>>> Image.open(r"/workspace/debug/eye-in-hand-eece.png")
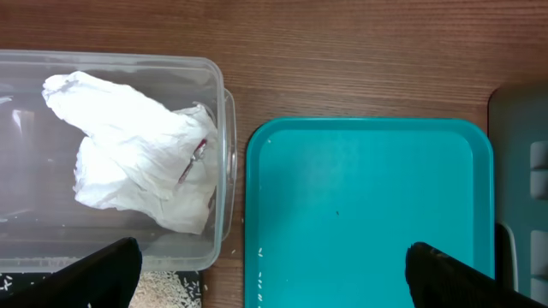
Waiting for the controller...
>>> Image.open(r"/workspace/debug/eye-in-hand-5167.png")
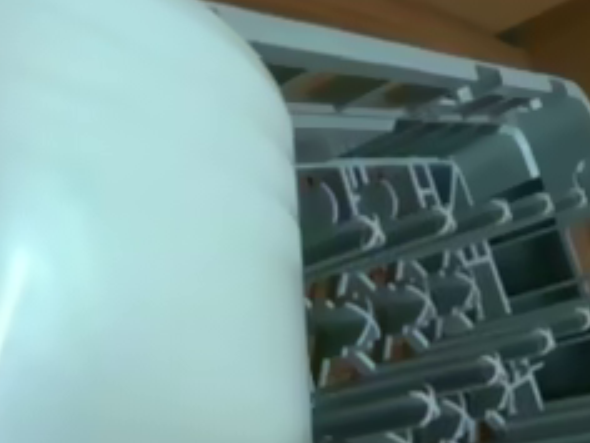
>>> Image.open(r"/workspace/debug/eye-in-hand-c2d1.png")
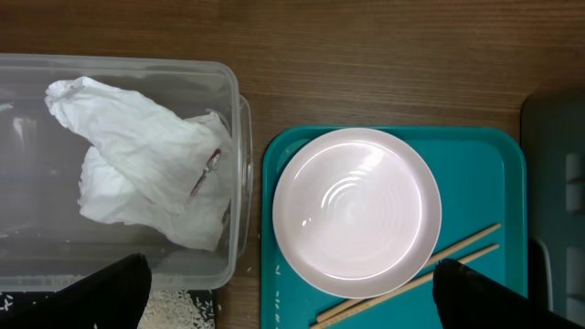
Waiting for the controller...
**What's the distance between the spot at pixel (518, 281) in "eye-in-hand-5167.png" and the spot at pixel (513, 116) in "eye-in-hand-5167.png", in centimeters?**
9.8 centimeters

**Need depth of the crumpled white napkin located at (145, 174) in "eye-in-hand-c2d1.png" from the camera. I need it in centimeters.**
29.0 centimeters

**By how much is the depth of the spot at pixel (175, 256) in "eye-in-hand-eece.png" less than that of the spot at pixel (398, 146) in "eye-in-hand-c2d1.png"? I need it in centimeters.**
8.6 centimeters

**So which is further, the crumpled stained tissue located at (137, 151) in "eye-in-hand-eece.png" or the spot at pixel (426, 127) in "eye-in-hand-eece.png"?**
the spot at pixel (426, 127) in "eye-in-hand-eece.png"

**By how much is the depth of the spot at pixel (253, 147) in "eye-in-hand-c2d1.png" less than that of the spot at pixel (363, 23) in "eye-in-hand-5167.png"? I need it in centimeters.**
16.8 centimeters

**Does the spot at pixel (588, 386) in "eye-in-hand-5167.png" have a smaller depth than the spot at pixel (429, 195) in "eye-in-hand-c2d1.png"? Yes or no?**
no

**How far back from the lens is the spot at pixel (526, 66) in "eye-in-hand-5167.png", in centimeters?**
72.2 centimeters

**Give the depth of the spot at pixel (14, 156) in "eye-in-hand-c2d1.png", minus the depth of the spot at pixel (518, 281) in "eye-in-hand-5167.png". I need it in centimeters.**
-14.3 centimeters

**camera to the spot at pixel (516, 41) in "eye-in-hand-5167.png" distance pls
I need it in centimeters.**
73.0 centimeters

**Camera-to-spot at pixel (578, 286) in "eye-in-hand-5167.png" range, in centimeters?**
46.7 centimeters

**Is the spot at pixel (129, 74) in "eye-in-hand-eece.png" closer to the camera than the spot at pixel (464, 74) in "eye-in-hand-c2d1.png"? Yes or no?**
yes

